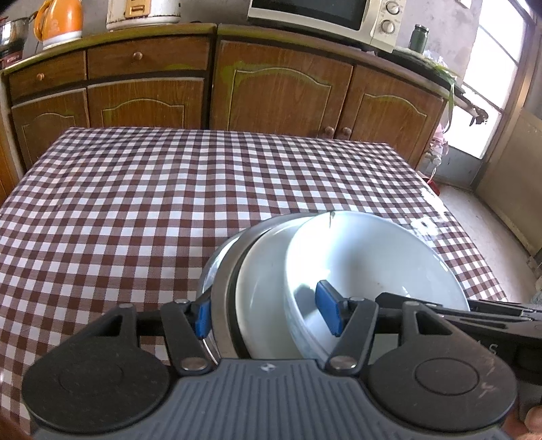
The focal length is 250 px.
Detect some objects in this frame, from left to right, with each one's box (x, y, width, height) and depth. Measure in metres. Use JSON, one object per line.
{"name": "wooden cabinet", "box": [88, 78, 116, 51], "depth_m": 0.607}
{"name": "wooden cabinet", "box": [210, 41, 142, 96], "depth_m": 0.602}
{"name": "wooden cabinet", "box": [336, 66, 108, 101], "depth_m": 0.663}
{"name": "green onion", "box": [395, 48, 64, 85], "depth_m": 0.560}

